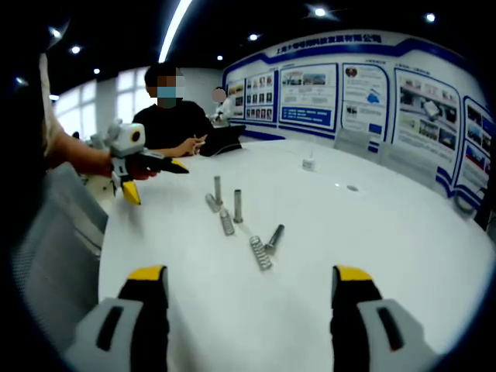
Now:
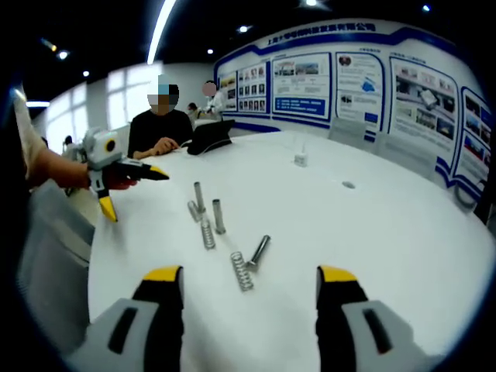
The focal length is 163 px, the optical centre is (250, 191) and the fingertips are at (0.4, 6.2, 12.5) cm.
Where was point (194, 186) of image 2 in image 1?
[214, 180]
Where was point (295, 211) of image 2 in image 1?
[305, 208]
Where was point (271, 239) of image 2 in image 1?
[284, 229]
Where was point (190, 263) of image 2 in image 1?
[208, 247]
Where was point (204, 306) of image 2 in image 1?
[221, 288]
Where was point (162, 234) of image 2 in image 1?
[181, 221]
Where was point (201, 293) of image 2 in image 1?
[220, 274]
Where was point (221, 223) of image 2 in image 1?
[239, 213]
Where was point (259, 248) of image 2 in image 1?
[275, 234]
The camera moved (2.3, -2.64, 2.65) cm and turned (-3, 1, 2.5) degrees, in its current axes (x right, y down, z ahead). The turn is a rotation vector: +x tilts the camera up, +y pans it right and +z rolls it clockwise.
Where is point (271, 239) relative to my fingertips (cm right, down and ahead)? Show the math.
In image 1: (284, 229)
Lens distortion: too large to triangulate
Depth ≈ 23.3 cm
Right of the camera ≈ 3.0 cm
Down from the camera ≈ 7.1 cm
Offset = (right, down, depth) - fingertips = (3.0, 7.1, 23.3) - (0.4, 6.2, 12.5) = (2.6, 0.9, 10.8) cm
Between the fingers? no
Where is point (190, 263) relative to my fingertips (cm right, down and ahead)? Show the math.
In image 1: (208, 247)
Lens distortion: too large to triangulate
Depth ≈ 19.2 cm
Right of the camera ≈ -8.0 cm
Down from the camera ≈ 9.5 cm
Offset = (right, down, depth) - fingertips = (-8.0, 9.5, 19.2) - (0.4, 6.2, 12.5) = (-8.4, 3.3, 6.7) cm
Between the fingers? no
